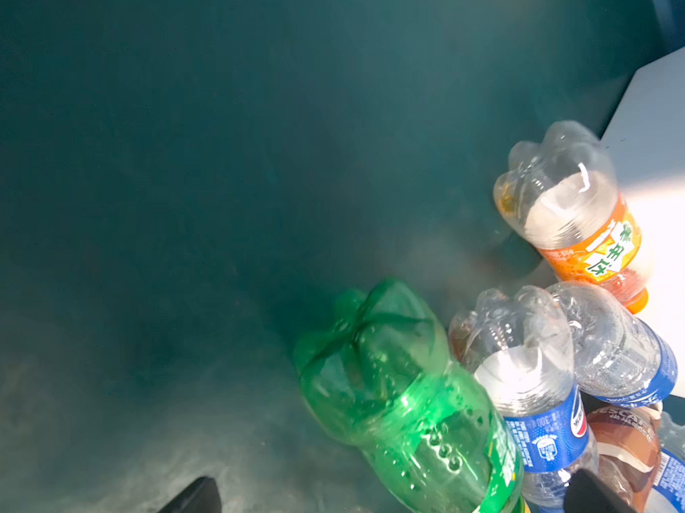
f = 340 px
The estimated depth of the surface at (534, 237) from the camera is 19.0 cm.
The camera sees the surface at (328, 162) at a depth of 16.2 cm.
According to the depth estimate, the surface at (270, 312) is 15.0 cm from the camera.
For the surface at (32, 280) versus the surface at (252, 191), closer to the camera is the surface at (32, 280).
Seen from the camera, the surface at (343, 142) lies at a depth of 16.5 cm.
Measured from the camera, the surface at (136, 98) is 13.3 cm away.
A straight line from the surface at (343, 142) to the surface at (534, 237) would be 12.3 cm long.
